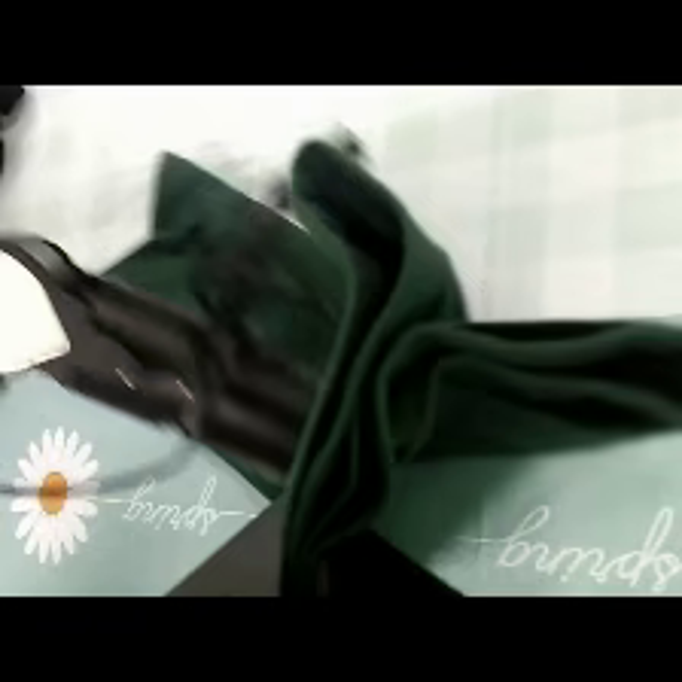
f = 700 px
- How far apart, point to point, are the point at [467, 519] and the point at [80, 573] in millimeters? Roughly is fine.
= 355
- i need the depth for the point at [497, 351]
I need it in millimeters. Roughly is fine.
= 423
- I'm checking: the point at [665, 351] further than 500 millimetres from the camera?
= no
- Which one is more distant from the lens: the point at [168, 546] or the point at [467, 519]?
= point at [168, 546]
